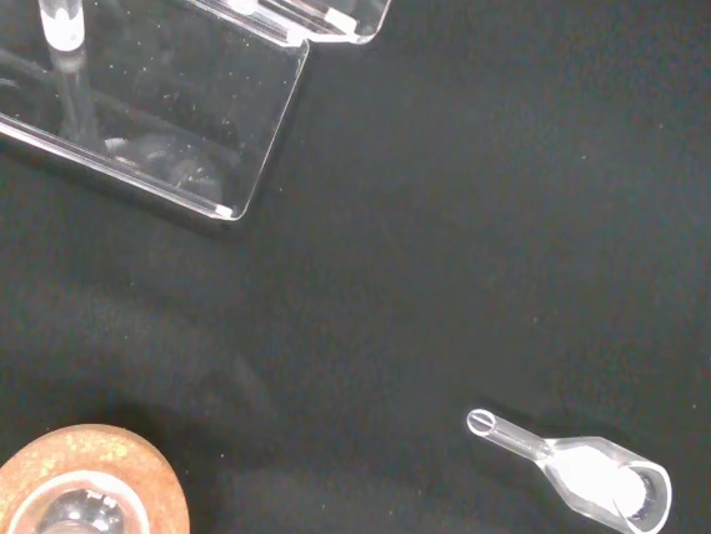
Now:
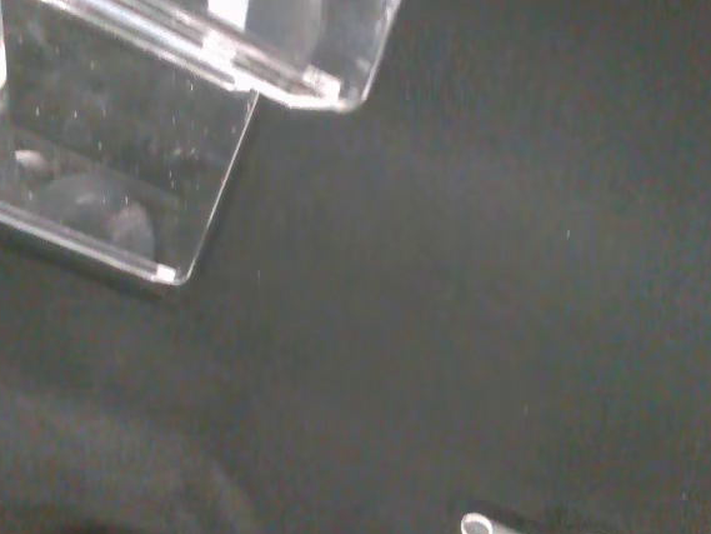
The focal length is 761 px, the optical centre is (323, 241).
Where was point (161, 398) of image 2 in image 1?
[220, 322]
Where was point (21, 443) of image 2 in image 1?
[100, 356]
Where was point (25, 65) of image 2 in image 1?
[100, 27]
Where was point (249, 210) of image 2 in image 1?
[298, 158]
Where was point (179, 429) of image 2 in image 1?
[235, 350]
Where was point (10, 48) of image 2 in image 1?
[87, 12]
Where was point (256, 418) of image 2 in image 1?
[304, 343]
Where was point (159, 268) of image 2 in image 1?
[218, 207]
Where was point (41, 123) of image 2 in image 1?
[115, 78]
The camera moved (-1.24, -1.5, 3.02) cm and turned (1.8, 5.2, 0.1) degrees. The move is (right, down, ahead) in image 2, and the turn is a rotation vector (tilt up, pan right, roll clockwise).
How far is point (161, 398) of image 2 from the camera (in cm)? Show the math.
In image 1: (220, 322)
Lens distortion: small
Without the rotation = (220, 322) rotated by (-1.8, -5.2, -0.1) degrees = (148, 348)
Shift in y = 348 - 398 = -50 px
Pixels from centre = 348 - 241 = 107 px
Depth = (focal length × move down - pixels from centre × move ahead) / shift = (761 × (-1.5) - 107 × 3.02) / (-50) = (-1141.5 - 323.14) / (-50) = -1464.64 / (-50) = 29.3 cm
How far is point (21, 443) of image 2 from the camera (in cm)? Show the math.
In image 1: (100, 356)
Lens distortion: small
Without the rotation = (100, 356) rotated by (-1.8, -5.2, -0.1) degrees = (22, 385)
Shift in y = 385 - 443 = -58 px
Pixels from centre = 385 - 241 = 144 px
Depth = (focal length × move down - pixels from centre × move ahead) / shift = (761 × (-1.5) - 144 × 3.02) / (-58) = (-1141.5 - 434.88) / (-58) = -1576.38 / (-58) = 27.2 cm
